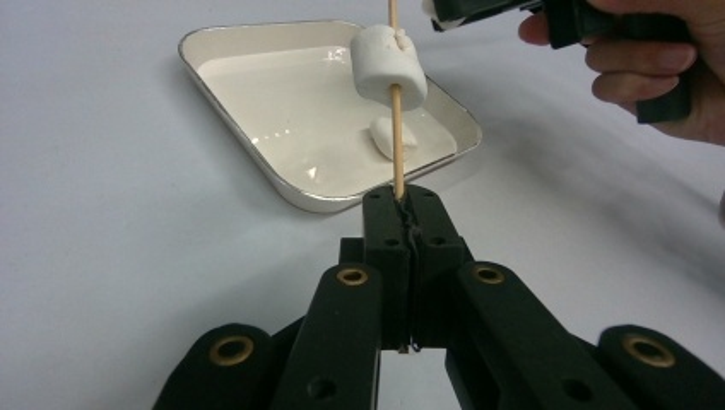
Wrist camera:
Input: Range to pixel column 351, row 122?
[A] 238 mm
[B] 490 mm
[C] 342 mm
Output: [A]
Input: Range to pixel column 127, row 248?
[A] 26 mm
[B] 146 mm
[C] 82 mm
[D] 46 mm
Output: [B]
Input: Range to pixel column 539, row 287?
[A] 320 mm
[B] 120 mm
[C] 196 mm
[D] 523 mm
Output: [C]
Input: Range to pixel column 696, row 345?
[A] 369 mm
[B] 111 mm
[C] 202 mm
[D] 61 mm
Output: [C]
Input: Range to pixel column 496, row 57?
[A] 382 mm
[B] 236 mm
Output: [A]
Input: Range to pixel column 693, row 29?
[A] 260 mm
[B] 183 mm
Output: [B]
